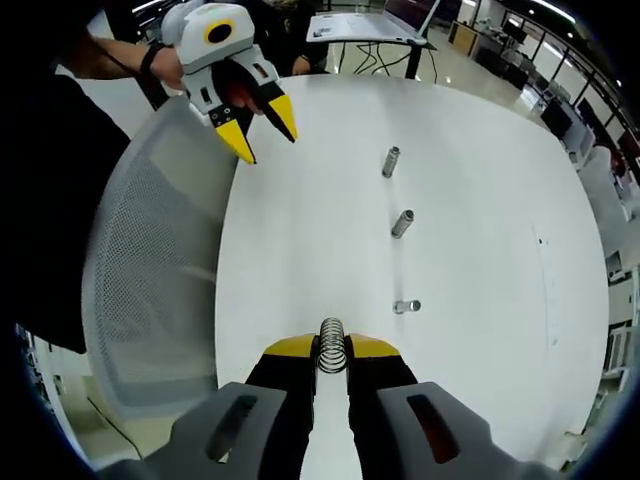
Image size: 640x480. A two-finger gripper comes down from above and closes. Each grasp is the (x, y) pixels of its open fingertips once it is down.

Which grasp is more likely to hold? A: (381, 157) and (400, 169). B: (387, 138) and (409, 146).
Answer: A

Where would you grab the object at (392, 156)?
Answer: [[378, 159], [402, 168]]

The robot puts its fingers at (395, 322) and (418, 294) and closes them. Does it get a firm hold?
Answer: Yes

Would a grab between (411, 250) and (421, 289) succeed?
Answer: No

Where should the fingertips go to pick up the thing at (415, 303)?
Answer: [[404, 292], [407, 321]]

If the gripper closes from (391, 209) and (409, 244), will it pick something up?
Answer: Yes

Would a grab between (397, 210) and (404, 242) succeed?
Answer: Yes

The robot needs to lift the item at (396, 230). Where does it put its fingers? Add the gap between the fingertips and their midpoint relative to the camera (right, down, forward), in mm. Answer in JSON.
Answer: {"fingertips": [[387, 234], [415, 218]], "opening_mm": 45, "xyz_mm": [92, -23, 253]}

